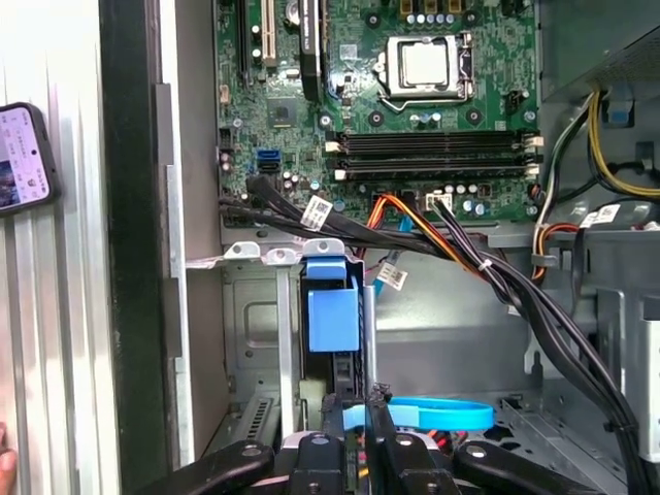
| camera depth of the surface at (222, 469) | 3.8 inches |
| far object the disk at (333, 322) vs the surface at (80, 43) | The surface at (80, 43) |
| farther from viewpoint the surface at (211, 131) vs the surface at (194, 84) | The surface at (211, 131) |
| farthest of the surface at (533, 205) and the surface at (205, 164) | The surface at (533, 205) |
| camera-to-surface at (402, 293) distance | 13.1 inches |
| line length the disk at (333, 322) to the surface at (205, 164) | 6.2 inches |
